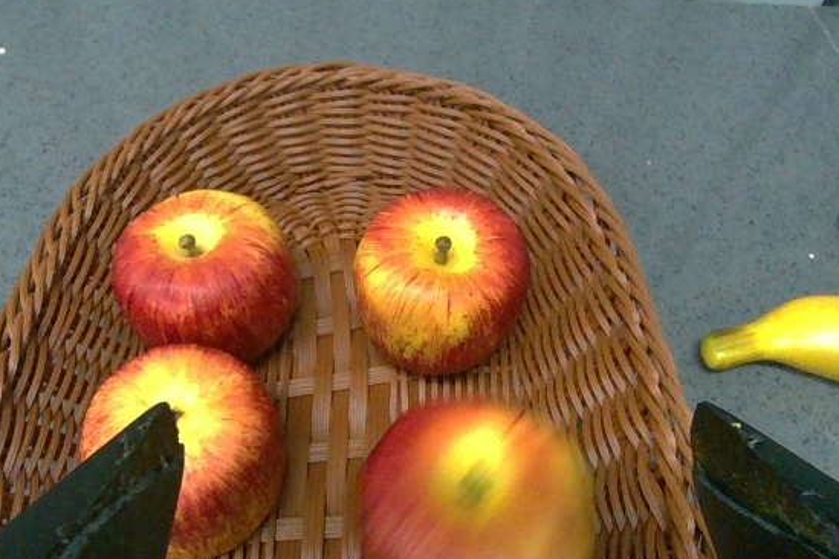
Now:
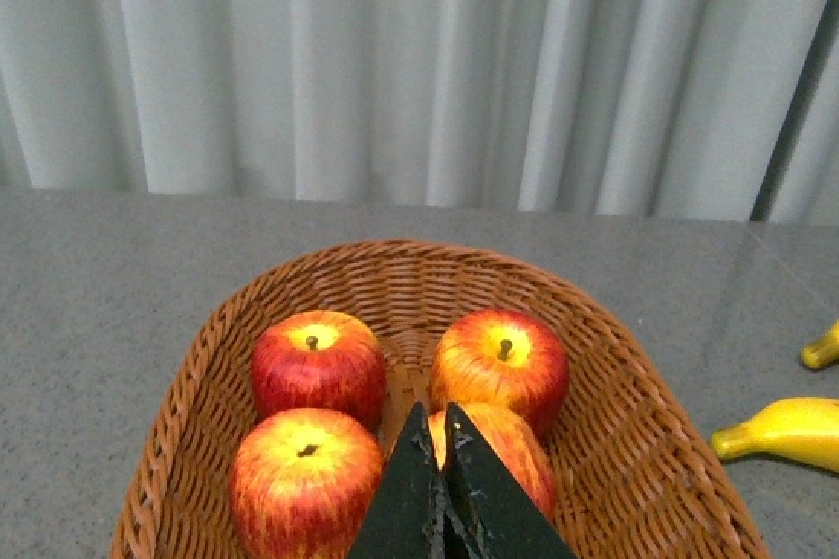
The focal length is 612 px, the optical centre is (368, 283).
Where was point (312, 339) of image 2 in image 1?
[188, 240]
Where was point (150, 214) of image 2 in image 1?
[49, 3]
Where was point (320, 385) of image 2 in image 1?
[193, 312]
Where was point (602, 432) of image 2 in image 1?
[564, 353]
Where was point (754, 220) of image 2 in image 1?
[828, 4]
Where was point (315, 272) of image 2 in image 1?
[221, 114]
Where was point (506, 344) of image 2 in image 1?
[443, 243]
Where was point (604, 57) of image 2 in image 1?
out of view
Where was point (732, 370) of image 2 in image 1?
[751, 235]
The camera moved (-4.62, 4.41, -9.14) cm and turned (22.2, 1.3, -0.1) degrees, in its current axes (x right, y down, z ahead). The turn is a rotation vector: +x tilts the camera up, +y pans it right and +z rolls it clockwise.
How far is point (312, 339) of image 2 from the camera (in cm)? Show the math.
Same point in image 1: (188, 240)
Lens distortion: small
With the camera's turn undone = (188, 240) rotated by (-22.2, -1.3, 0.1) degrees = (163, 484)
Shift in x = 163 - 312 = -149 px
Pixels from centre = 163 - 368 = -205 px
Depth = (focal length * move right - pixels from centre * move ahead) / shift = (612 * (-4.62) - (-205) * (-9.14)) / (-149) = (-2827.44 - 1873.7) / (-149) = -4701.14 / (-149) = 31.6 cm
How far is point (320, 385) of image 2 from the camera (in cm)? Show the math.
Same point in image 1: (193, 312)
Lens distortion: small
With the camera's turn undone = (193, 312) rotated by (-22.2, -1.3, 0.1) degrees = (159, 568)
Shift in y = 568 - 385 = 183 px
Pixels from centre = 568 - 283 = 285 px
Depth = (focal length * move down - pixels from centre * move ahead) / shift = (612 * 4.41 - 285 * (-9.14)) / 183 = (2698.92 - (-2604.9)) / 183 = 5303.82 / 183 = 29.0 cm
